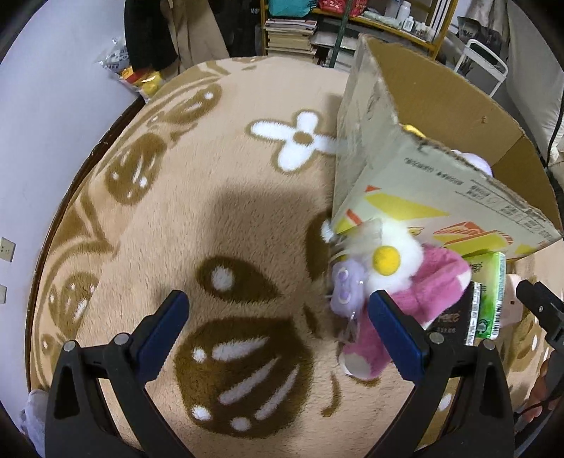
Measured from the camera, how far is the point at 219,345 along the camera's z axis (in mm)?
141

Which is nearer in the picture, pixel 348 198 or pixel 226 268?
pixel 348 198

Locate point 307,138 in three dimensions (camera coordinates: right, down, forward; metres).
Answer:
(0.029, -0.093, 0.206)

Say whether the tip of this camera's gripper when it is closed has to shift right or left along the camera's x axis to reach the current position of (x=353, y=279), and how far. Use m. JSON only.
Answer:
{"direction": "right", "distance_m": 0.045}

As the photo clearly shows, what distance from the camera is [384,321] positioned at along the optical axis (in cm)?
8.7

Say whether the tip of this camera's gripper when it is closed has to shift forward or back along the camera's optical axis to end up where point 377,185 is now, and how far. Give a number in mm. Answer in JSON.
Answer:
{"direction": "back", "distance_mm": 32}

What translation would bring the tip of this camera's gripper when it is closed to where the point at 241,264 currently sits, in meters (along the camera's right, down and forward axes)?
(-0.027, -0.009, 0.030)

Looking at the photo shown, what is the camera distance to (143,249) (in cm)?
16.8

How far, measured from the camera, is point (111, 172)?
19.5 cm

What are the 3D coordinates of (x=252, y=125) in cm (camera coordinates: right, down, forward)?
(-2.9, -11.1, 21.3)

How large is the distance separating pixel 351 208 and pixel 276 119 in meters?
0.147

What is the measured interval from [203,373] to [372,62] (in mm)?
240

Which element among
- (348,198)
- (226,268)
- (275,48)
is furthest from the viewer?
(275,48)

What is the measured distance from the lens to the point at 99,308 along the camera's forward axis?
0.146 meters

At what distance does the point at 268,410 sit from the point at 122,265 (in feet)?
0.589

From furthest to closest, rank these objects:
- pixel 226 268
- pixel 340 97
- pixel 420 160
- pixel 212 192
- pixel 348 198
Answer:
1. pixel 340 97
2. pixel 212 192
3. pixel 226 268
4. pixel 348 198
5. pixel 420 160

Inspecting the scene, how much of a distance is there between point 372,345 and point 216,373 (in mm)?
114

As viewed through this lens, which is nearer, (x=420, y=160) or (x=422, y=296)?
(x=420, y=160)

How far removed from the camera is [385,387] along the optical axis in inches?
5.14

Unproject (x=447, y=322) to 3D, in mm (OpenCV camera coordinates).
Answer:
(136, 75, 124)

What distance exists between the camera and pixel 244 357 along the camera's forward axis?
0.455 feet

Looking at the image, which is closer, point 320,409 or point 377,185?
point 377,185

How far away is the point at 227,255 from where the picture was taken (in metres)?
0.163

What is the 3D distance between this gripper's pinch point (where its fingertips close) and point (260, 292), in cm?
2.9

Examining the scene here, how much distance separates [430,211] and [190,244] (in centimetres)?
17.4

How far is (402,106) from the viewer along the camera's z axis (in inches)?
6.78

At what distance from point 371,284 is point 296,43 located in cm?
91.9
